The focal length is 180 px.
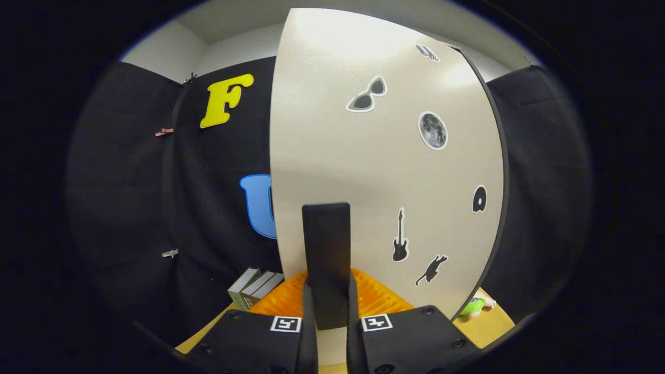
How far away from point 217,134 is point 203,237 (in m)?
0.553

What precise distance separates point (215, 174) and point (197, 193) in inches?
5.20

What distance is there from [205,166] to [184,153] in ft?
0.506

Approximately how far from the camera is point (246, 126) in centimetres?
69.4

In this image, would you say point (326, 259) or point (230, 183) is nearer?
point (326, 259)

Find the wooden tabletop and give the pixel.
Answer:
(493, 321)

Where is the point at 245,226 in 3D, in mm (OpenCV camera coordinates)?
(-378, 194, 709)

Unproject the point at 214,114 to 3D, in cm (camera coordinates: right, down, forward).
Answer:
(-55.4, -39.9, 66.1)

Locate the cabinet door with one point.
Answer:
(360, 168)

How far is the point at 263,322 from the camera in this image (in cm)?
5.9

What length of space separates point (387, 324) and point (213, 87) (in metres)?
1.083

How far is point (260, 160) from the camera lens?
70.8 centimetres

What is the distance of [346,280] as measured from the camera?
0.113m

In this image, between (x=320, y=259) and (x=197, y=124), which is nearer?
(x=320, y=259)

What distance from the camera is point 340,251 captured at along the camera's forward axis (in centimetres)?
11.4

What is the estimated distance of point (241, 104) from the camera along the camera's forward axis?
0.682m

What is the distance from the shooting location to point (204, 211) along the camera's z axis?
66.1cm

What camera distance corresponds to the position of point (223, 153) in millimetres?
689
